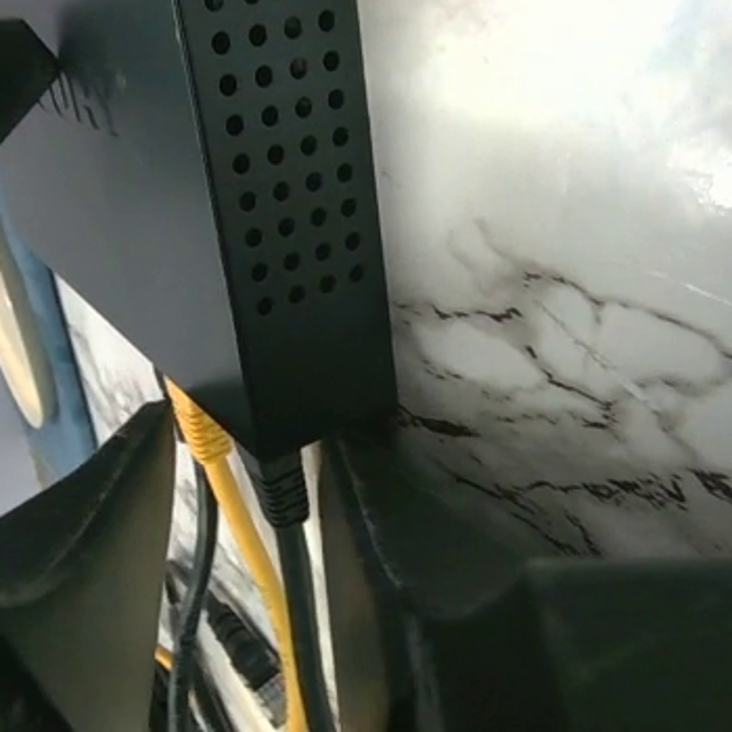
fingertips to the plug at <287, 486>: 1.5 centimetres.
